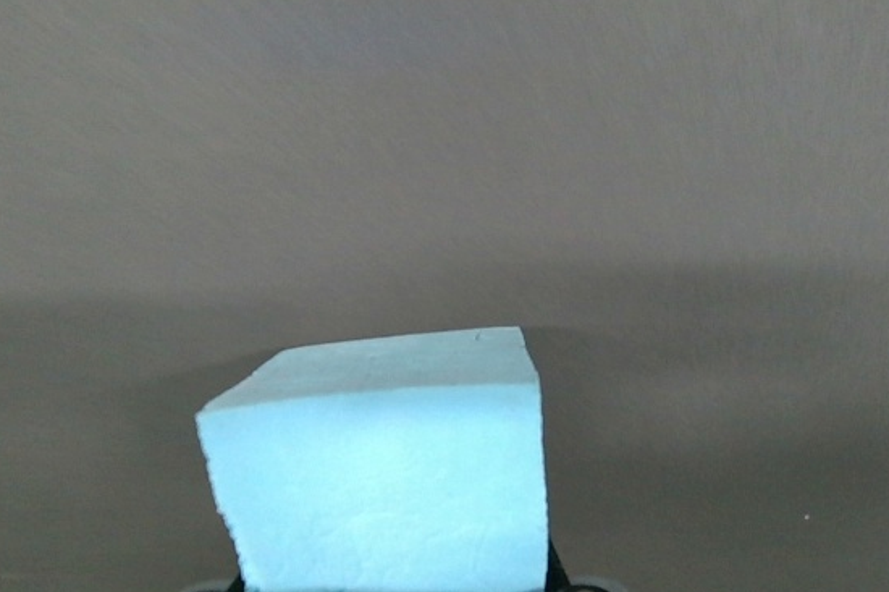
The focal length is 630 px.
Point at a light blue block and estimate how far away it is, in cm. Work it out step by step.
Position in the image: (377, 465)
Edge pixels: (229, 529), (545, 501)
Size in pixels = √((545 - 229)² + (529 - 501)²) = 317 px
Actual size ≈ 6.0 cm
Distance = focal length × actual size / size in pixels = 630 × 6.0 / 317 = 11.9 cm
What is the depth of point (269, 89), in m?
0.16
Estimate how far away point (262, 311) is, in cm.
17.6
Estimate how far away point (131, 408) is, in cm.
18.2
